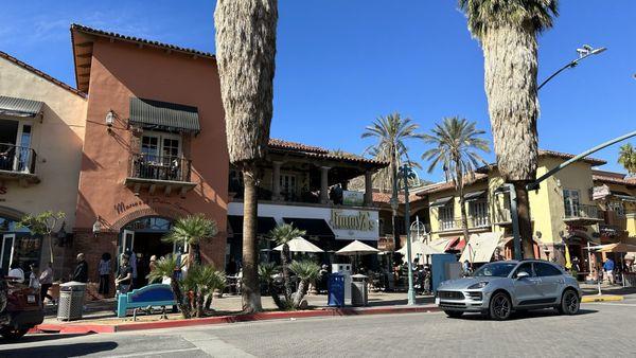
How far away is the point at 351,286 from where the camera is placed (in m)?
16.2

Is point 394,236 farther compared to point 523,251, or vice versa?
point 394,236

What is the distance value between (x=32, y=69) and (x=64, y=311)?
40.6 feet

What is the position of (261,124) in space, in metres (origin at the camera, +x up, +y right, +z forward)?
(1.59, -1.65, 13.84)

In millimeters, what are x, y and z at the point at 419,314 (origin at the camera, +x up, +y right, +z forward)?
(-4162, 3117, 14625)

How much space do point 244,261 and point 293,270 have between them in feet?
4.88

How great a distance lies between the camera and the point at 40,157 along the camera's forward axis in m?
19.5

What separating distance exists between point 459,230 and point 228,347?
119ft

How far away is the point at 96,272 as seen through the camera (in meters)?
18.9

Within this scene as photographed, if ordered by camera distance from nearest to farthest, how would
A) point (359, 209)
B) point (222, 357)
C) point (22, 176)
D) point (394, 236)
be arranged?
point (222, 357), point (22, 176), point (359, 209), point (394, 236)

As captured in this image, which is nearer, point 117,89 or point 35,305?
point 35,305

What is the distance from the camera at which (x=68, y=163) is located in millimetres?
20000

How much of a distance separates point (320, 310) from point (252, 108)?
20.6ft

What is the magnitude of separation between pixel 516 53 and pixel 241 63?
12.3 meters

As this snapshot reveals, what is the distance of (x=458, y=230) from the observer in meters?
41.6

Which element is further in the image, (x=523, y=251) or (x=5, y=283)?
(x=523, y=251)

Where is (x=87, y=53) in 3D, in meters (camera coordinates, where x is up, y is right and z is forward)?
(5.65, -10.36, 21.34)

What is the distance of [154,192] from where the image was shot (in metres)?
20.6

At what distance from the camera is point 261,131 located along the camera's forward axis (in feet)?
45.4

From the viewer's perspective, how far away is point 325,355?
7.21 m

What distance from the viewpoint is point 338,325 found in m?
11.2

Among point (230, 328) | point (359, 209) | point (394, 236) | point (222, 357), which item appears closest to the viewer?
point (222, 357)

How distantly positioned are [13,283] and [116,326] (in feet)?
7.70
